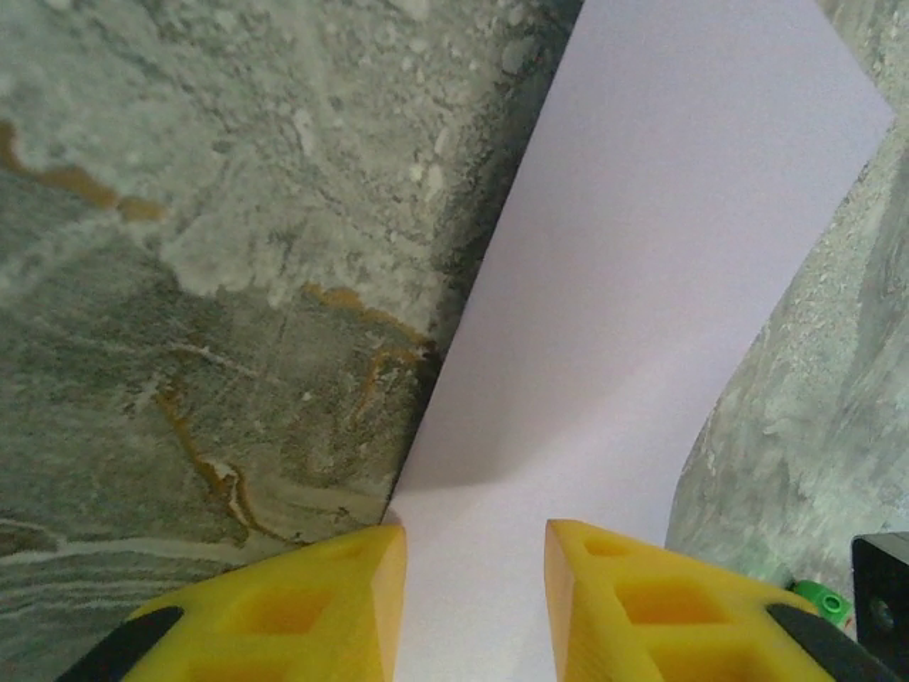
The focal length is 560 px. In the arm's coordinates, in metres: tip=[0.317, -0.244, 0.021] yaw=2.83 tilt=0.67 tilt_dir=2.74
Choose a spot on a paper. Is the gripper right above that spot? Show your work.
Paper: pixel (708, 128)
Spot straight below the gripper: (444, 525)
Error right in the image: about 0.057 m
Error up in the image: about 0.061 m
Image right, in the arm's axes = (cos(yaw), sin(yaw)) = (cos(2.83), sin(2.83)) = (-0.952, 0.307)
Image up, in the arm's axes = (-sin(yaw), cos(yaw)) = (-0.307, -0.952)
Move = error right * image right + error up * image up = 0.057 * (-0.952, 0.307) + 0.061 * (-0.307, -0.952) = (-0.073, -0.041) m
New position = tip + move = (0.317, -0.244) + (-0.073, -0.041) = (0.244, -0.285) m
Distance to move = sqrt((-0.073)^2 + (-0.041)^2) = 0.084 m
Lined up (within 0.02 m)? 0.084 >= 0.02, so no
